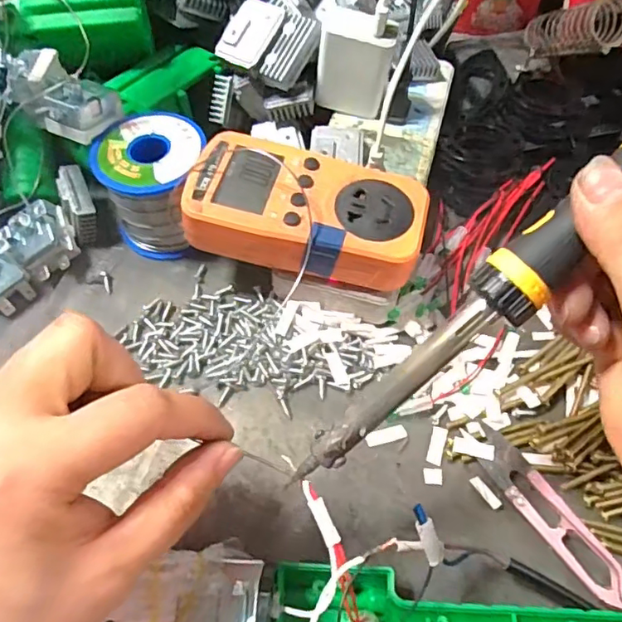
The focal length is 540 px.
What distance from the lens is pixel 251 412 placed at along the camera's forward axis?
0.298 meters

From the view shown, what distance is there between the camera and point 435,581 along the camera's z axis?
0.258 metres

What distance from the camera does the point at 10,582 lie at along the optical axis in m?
0.146

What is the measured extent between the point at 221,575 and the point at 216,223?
166 millimetres

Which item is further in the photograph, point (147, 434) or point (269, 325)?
point (269, 325)

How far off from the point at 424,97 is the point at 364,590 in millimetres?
324

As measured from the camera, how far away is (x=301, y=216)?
279 millimetres

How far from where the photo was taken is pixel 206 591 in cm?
22.5

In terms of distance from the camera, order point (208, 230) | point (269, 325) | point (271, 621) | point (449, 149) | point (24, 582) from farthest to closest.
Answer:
1. point (449, 149)
2. point (269, 325)
3. point (208, 230)
4. point (271, 621)
5. point (24, 582)

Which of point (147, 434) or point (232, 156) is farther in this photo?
point (232, 156)

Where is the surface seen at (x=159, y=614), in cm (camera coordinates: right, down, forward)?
(-6.3, 12.6, 22.3)

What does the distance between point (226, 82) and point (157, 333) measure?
17.8cm

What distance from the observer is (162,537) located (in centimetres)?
17.1

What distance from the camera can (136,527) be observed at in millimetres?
168

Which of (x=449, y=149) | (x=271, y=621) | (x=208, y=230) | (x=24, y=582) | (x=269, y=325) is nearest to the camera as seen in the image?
(x=24, y=582)

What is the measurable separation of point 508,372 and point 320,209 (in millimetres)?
144

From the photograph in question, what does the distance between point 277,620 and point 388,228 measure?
0.190 m

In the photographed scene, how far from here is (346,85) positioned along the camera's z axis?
378mm

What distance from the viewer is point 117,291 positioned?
33.6cm

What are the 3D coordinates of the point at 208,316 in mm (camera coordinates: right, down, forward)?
(-62, 3, 324)

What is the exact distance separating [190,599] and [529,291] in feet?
0.596

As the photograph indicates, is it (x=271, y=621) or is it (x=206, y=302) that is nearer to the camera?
(x=271, y=621)

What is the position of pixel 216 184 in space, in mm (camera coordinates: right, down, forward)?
(-51, -68, 288)
